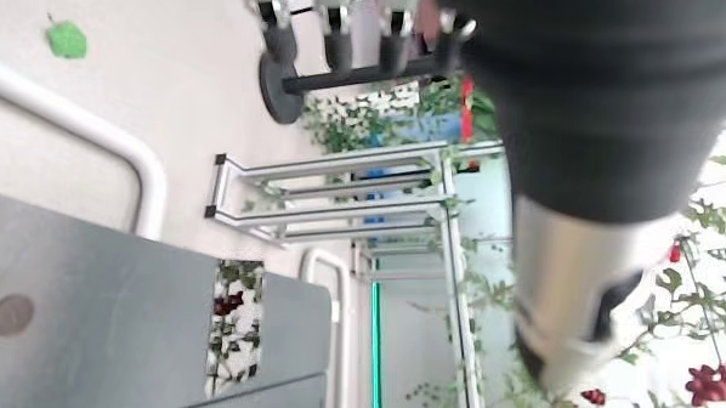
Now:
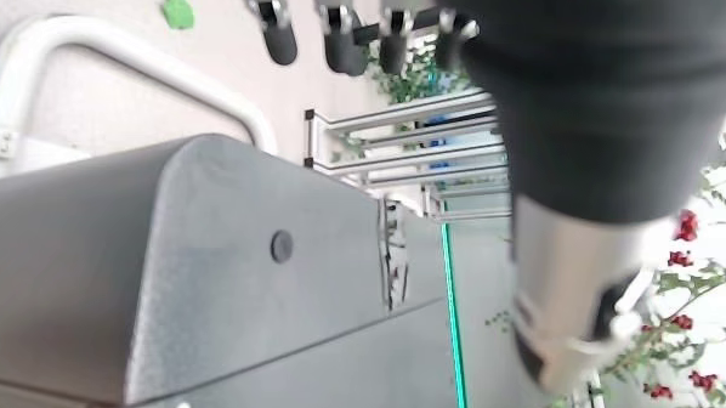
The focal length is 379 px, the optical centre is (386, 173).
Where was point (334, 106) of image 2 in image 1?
[254, 153]
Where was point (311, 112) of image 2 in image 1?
[222, 157]
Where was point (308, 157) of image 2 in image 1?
[211, 205]
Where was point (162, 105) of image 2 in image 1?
[22, 135]
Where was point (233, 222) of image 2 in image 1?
out of view
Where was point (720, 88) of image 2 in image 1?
on the gripper
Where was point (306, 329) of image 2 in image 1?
out of view
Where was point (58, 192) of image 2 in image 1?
out of view
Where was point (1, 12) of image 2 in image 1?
out of view
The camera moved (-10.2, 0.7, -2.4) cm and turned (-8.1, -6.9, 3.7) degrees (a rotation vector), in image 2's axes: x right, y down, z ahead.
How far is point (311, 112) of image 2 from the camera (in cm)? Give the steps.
Same point in image 1: (222, 157)
Lens distortion: small
Without the rotation = (222, 157) rotated by (8.1, 6.9, -3.7) degrees = (270, 113)
Parallax in x = 270 - 311 = -41 px
Pixels from centre = 270 - 386 = -116 px
Depth = (focal length × move right - pixels from centre × move ahead) / parallax = (379 × (-10.2) - (-116) × (-2.4)) / (-41) = (-3865.8 - 278.4) / (-41) = -4144.2 / (-41) = 101.1 cm
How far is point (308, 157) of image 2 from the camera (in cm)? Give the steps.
Same point in image 1: (211, 205)
Lens distortion: small
Without the rotation = (211, 205) rotated by (8.1, 6.9, -3.7) degrees = (265, 160)
Parallax in x = 265 - 308 = -43 px
Pixels from centre = 265 - 386 = -121 px
Depth = (focal length × move right - pixels from centre × move ahead) / parallax = (379 × (-10.2) - (-121) × (-2.4)) / (-43) = (-3865.8 - 290.4) / (-43) = -4156.2 / (-43) = 96.7 cm
